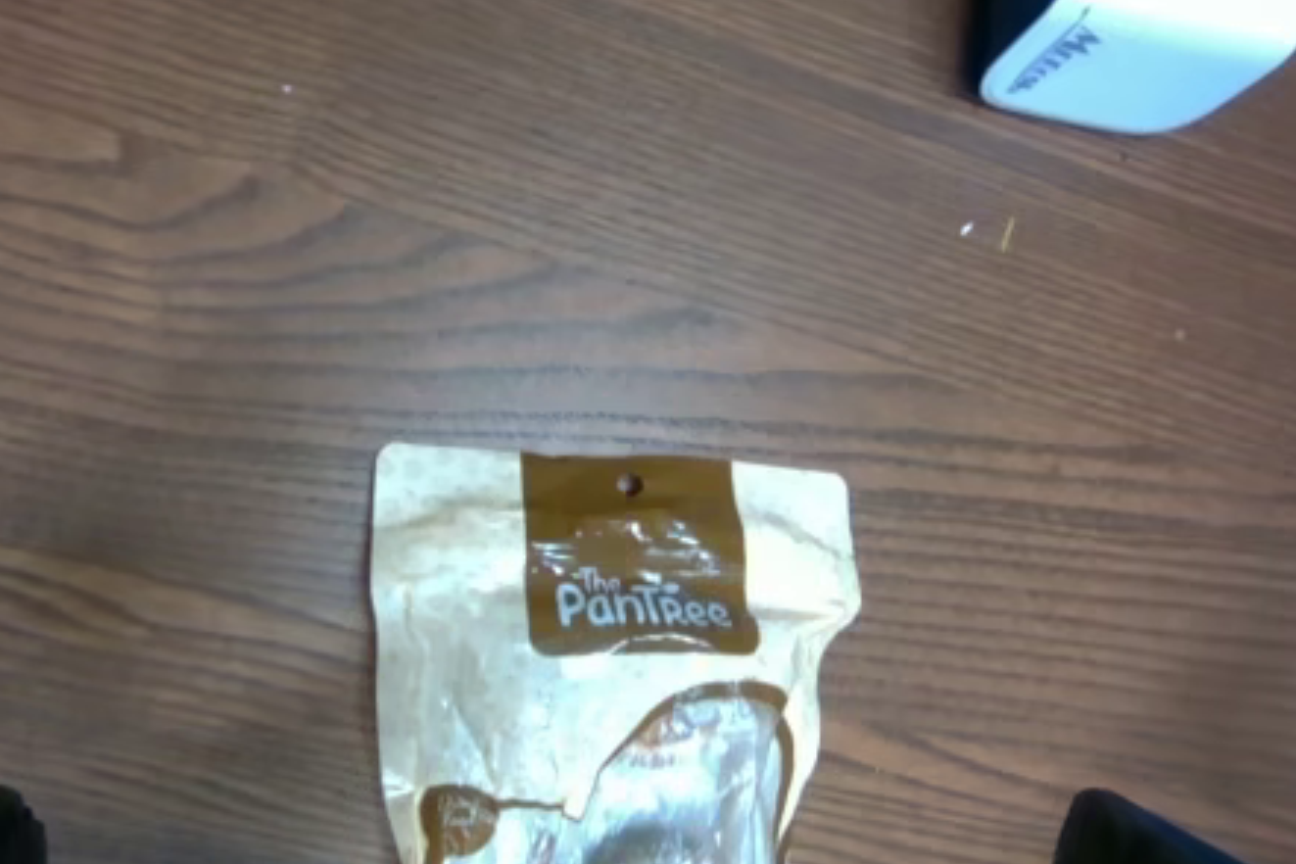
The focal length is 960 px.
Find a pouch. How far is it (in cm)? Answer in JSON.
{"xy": [603, 706], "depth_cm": 27.2}
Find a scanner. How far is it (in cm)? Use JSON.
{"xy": [1147, 42], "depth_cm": 29.8}
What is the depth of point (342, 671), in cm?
28.2
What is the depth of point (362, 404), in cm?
28.7
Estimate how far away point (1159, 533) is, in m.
0.350
